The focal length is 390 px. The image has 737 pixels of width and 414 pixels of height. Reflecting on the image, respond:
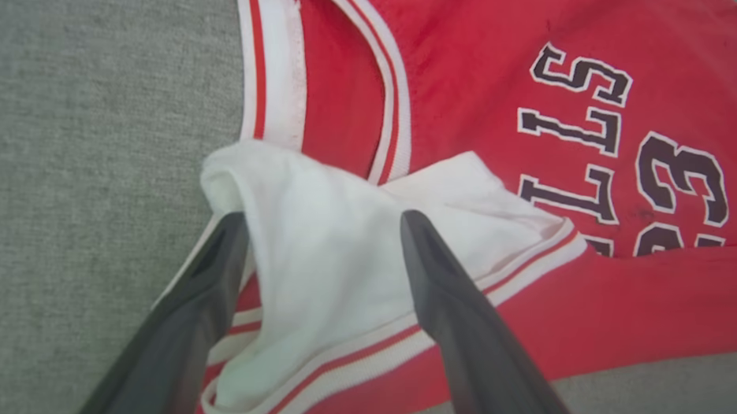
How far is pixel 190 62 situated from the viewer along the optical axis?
134 millimetres

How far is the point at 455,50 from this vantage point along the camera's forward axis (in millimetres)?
177

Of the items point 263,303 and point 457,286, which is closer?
point 457,286

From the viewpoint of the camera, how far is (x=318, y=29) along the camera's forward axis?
153mm

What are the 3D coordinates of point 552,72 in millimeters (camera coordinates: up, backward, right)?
(69, -201, 93)

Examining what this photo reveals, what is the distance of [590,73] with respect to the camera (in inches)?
8.36

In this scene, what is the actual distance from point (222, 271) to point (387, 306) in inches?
2.91

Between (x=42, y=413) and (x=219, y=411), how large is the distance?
0.173 ft

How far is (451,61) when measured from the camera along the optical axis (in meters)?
0.175

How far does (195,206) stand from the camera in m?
0.130

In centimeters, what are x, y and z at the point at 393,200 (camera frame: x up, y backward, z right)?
(0.3, -14.0, 0.9)

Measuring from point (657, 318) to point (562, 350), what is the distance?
2.50 inches

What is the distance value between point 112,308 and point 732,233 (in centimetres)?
32.8

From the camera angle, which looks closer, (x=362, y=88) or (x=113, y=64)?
(x=113, y=64)

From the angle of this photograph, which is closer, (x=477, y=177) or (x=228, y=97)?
(x=228, y=97)

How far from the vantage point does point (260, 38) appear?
0.472ft

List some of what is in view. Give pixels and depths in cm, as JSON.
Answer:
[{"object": "white sleeve", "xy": [326, 279], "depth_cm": 12.8}, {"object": "striped collar", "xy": [272, 67], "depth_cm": 14.3}]

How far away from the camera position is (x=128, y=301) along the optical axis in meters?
0.120
